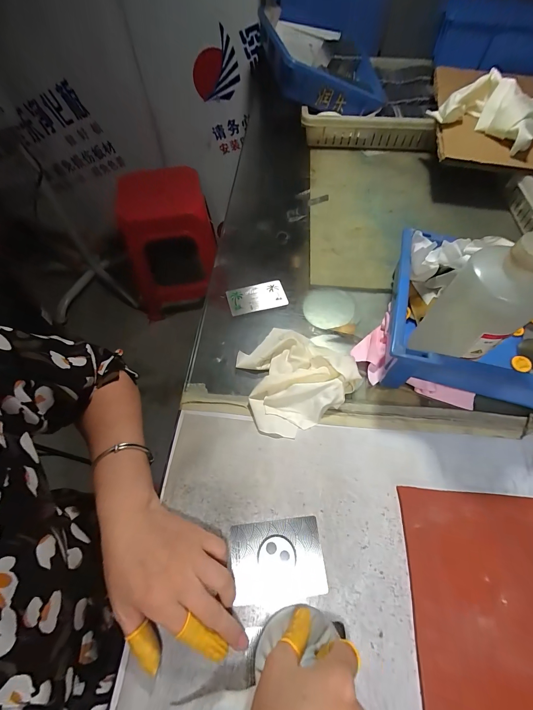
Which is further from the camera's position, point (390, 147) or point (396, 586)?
point (390, 147)

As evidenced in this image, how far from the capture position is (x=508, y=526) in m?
0.291

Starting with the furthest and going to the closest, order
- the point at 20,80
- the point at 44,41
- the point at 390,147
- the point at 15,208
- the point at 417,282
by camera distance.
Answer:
the point at 15,208 → the point at 20,80 → the point at 44,41 → the point at 390,147 → the point at 417,282

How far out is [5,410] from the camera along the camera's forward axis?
0.201 m

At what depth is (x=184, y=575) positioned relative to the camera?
23.8cm

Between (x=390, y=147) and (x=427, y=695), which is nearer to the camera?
(x=427, y=695)

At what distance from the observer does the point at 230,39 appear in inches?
41.08

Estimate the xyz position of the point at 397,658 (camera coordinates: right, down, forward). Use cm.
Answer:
(11.2, 25.9, 24.5)

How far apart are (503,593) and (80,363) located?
462 millimetres

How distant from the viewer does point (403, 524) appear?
0.292 metres

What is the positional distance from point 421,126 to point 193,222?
0.747 metres

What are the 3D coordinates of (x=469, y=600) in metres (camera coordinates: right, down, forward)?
(0.182, 0.221, 0.259)

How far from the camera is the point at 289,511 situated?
29.8 centimetres

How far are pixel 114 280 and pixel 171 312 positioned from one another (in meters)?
0.349

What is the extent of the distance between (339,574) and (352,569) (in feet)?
0.043

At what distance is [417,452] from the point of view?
0.332m

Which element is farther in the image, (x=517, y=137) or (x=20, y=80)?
(x=20, y=80)

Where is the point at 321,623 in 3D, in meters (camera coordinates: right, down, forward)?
(0.048, 0.235, 0.252)

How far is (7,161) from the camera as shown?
1314 millimetres

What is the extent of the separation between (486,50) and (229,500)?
1.122 m

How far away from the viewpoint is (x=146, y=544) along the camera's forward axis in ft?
0.797

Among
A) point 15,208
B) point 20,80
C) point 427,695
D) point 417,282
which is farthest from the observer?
point 15,208

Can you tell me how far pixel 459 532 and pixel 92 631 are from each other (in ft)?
1.238
